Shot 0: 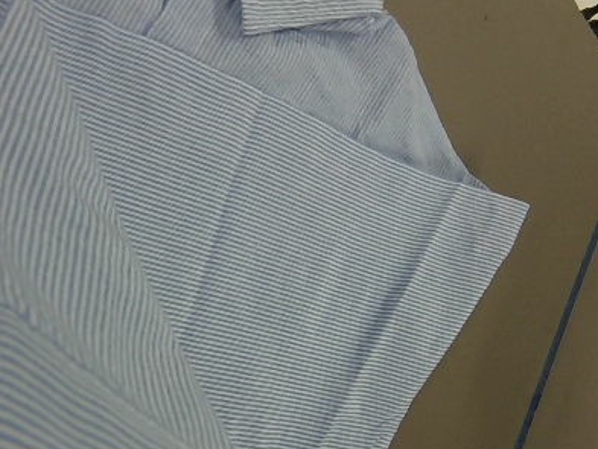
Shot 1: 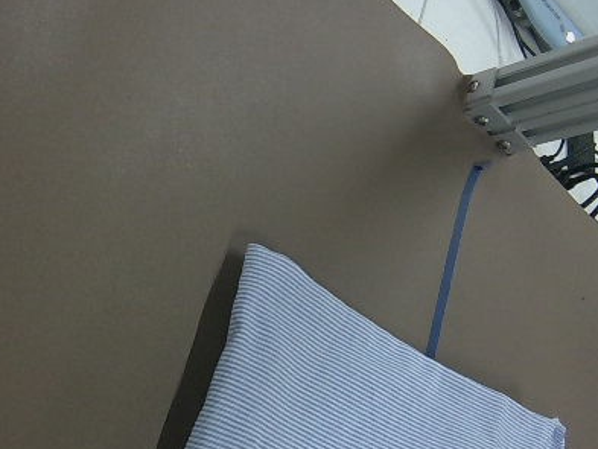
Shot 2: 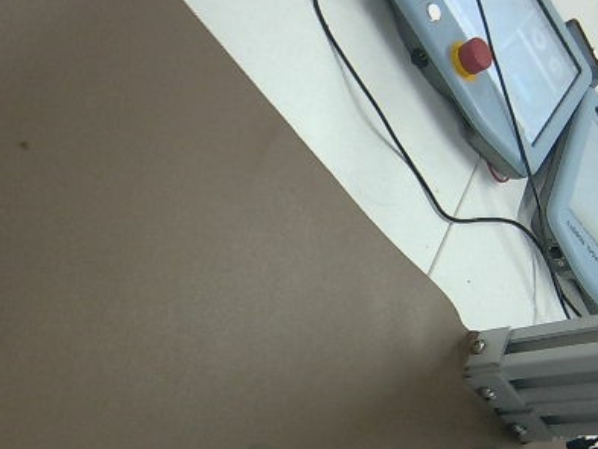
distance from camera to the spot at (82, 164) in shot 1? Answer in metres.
0.319m
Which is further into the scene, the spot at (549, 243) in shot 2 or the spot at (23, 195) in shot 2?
the spot at (549, 243) in shot 2
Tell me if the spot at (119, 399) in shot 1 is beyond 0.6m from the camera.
no
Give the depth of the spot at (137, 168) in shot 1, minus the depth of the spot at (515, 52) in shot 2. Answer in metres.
-0.369m
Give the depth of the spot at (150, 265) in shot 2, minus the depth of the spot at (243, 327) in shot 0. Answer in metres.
-0.058m
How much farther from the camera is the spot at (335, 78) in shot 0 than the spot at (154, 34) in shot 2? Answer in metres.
0.067m
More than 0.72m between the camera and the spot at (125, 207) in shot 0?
no
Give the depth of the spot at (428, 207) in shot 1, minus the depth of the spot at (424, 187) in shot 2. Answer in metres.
-0.112m
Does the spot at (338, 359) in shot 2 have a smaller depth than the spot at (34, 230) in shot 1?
no
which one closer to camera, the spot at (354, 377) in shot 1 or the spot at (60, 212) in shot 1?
the spot at (60, 212) in shot 1
